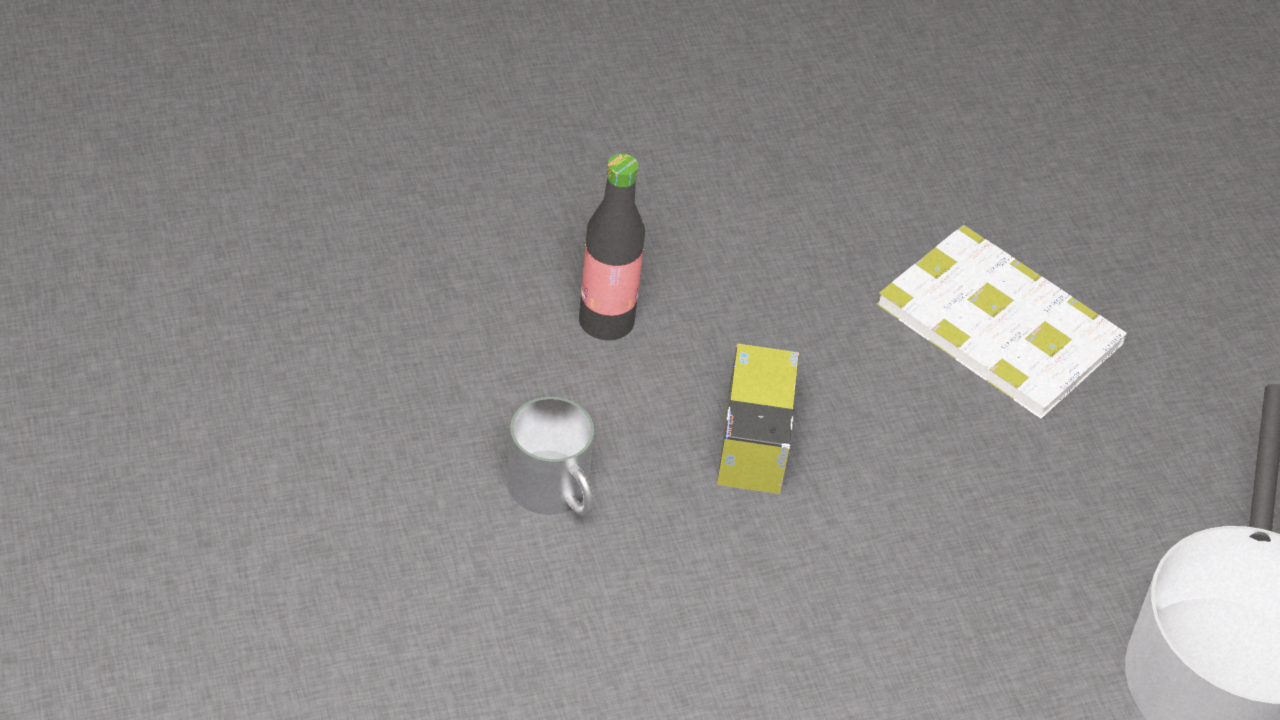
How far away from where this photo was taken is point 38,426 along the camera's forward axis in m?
2.326

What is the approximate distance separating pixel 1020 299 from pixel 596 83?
1.871ft

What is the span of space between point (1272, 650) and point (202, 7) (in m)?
1.428

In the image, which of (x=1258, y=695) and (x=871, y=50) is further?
(x=871, y=50)

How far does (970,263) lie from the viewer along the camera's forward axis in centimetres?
255.7

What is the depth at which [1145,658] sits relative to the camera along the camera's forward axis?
7.132 ft

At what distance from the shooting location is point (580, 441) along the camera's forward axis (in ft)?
7.608

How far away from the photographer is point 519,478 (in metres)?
2.281

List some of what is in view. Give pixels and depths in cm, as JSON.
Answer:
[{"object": "box", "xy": [758, 419], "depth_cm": 230.5}, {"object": "mug", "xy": [551, 457], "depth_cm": 234.8}]

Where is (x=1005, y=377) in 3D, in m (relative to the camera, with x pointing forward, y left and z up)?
(2.450, -0.386, -0.018)

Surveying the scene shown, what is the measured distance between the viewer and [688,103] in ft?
8.920

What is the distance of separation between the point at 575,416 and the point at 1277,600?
71.2cm

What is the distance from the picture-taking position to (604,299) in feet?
7.927

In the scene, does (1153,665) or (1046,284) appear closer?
(1153,665)

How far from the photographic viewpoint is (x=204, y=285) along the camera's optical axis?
246.9 centimetres

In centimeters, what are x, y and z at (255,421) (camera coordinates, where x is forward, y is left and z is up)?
(235.3, 39.0, -6.2)

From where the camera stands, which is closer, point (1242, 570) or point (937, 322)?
point (1242, 570)

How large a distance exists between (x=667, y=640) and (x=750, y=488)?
0.676 ft
